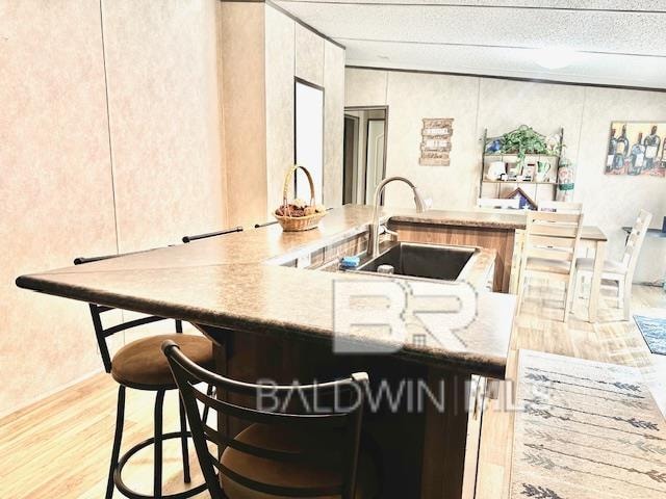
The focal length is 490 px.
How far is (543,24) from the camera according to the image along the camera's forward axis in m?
3.59

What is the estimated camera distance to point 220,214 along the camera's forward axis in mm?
4012

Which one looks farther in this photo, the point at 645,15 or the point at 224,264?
the point at 645,15

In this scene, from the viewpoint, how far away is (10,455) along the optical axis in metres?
2.20

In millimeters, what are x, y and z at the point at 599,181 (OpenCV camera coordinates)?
(3206, -819, 5887)

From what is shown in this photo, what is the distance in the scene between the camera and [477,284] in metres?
2.14

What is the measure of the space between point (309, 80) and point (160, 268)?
349 centimetres

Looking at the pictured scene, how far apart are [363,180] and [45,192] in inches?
201

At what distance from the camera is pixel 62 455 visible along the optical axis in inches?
87.2

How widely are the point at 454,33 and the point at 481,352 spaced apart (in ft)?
12.6

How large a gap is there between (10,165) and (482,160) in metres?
5.15

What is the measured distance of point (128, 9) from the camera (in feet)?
9.60

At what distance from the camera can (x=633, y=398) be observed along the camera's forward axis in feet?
9.77

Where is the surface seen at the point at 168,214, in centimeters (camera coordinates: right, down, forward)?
(-114, -24, 339)

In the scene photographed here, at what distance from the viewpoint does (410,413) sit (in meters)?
1.25

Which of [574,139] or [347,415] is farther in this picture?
[574,139]

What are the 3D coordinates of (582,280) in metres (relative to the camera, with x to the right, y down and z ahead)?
(2.60, 0.32, 5.12)

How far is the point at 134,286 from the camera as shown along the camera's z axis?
4.48 ft

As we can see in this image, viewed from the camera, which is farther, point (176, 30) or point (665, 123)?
point (665, 123)

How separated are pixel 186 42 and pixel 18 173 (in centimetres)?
158

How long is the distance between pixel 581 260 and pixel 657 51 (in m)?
1.84

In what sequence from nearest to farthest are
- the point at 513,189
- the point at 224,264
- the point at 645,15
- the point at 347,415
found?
the point at 347,415 → the point at 224,264 → the point at 645,15 → the point at 513,189

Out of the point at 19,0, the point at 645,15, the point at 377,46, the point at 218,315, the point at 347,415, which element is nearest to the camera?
the point at 347,415
